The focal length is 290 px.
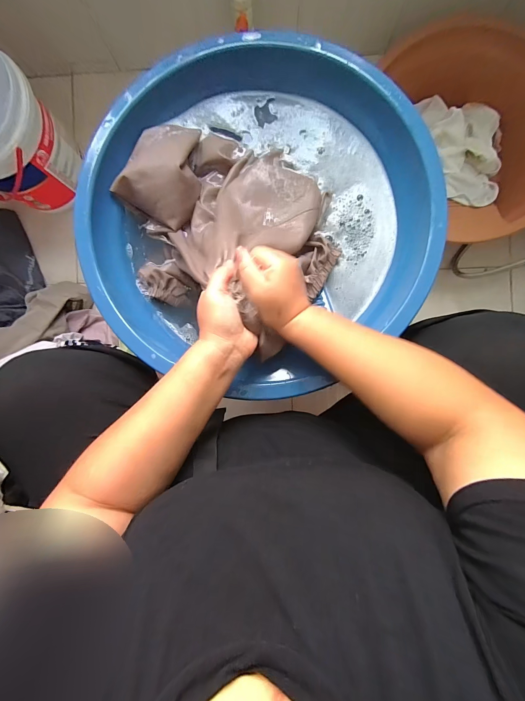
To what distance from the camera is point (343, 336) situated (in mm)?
297

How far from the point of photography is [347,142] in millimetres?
433

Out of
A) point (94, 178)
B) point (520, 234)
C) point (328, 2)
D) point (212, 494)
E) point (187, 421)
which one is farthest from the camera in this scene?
point (520, 234)

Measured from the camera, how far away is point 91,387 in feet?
1.084

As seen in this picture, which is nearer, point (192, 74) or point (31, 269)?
point (192, 74)

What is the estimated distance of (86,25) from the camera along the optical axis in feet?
2.362

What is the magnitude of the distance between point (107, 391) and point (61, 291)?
0.552m

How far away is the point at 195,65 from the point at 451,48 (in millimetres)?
664

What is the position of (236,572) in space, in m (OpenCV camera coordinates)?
(-0.016, 0.135, 0.174)

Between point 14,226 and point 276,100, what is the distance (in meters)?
0.828

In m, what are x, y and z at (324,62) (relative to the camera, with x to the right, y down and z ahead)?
(0.085, -0.398, 0.395)

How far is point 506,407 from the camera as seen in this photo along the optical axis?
245 mm

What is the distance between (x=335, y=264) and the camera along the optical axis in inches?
17.18

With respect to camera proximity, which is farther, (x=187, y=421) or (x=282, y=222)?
(x=282, y=222)

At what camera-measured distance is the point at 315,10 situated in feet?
2.287

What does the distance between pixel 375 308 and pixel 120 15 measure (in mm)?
962

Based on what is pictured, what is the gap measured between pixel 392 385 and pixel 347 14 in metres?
0.955

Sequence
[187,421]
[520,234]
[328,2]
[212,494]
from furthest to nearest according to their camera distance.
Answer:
[520,234]
[328,2]
[187,421]
[212,494]

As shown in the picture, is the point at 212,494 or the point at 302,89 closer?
the point at 212,494

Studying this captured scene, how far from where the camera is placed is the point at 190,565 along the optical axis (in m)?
0.175

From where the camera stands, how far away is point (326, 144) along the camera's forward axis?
436 millimetres

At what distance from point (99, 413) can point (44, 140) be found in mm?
716

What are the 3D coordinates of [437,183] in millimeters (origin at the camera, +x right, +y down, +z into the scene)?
(230, -220, 377)
